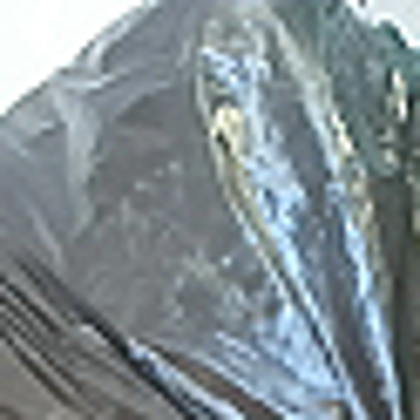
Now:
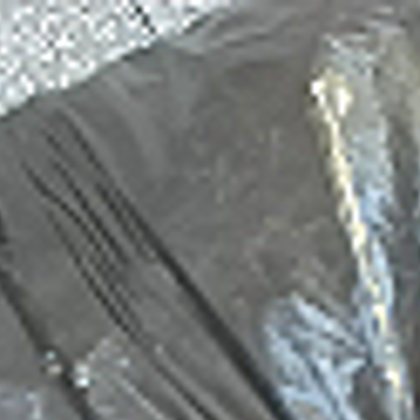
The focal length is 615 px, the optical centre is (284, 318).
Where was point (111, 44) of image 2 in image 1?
out of view
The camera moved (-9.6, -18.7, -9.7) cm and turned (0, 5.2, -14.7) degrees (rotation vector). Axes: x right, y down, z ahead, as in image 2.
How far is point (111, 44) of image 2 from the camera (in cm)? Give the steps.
Same point in image 1: out of view, so can't triangulate
Depth ≈ 81.9 cm
